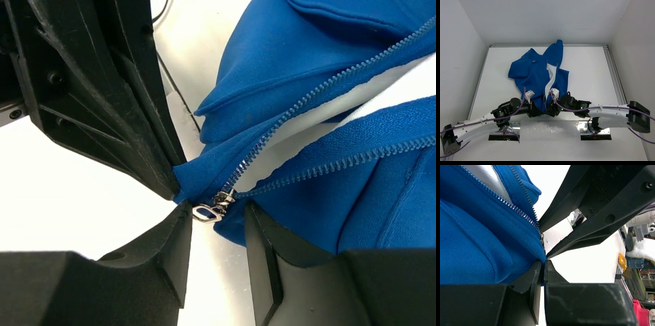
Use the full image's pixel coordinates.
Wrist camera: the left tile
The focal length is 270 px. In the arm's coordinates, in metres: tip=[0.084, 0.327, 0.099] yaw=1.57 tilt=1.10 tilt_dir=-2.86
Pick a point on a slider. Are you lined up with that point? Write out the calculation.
Slider: at (223, 199)
Going straight down, the gripper lands at: (217, 206)
Gap right in the picture: about 0.007 m
Gap up in the picture: about 0.003 m
Picture right, in the arm's axes = (cos(yaw), sin(yaw)) = (cos(1.57), sin(1.57)) = (0.001, 1.000)
Picture up, in the arm's axes = (-sin(yaw), cos(yaw)) = (-1.000, 0.001)
Move = gap right * picture right + gap up * picture up = 0.007 * (0.001, 1.000) + 0.003 * (-1.000, 0.001) = (-0.003, 0.007) m
Goal = tip + move = (0.084, 0.327) + (-0.003, 0.007) = (0.081, 0.334) m
Distance to move = sqrt((-0.003)^2 + 0.007^2) = 0.008 m
Lined up (within 0.02 m)? 0.008 < 0.02, so yes
